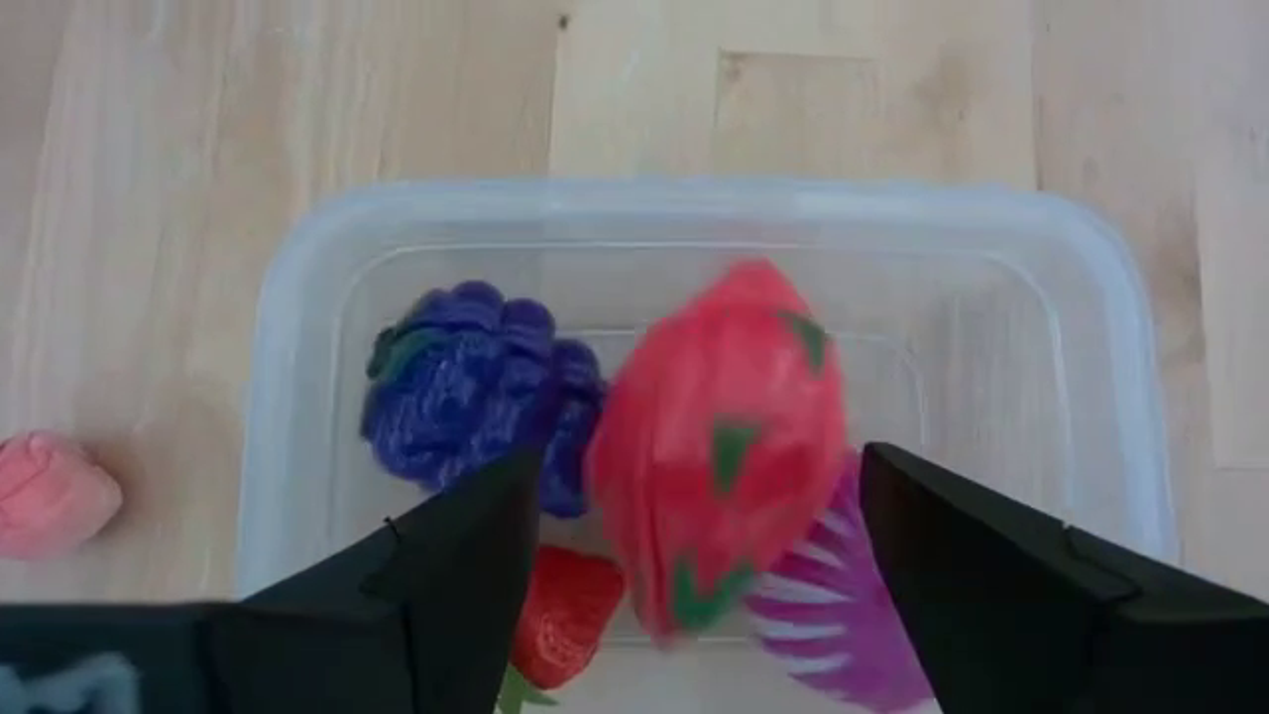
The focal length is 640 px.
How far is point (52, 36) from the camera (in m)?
0.182
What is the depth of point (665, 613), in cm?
11.1
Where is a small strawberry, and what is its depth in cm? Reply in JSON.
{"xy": [566, 613], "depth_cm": 13.5}
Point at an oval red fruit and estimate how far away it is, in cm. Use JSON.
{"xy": [724, 447], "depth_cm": 10.6}
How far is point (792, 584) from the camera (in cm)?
13.0
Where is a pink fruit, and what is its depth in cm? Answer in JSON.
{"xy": [50, 492], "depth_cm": 14.6}
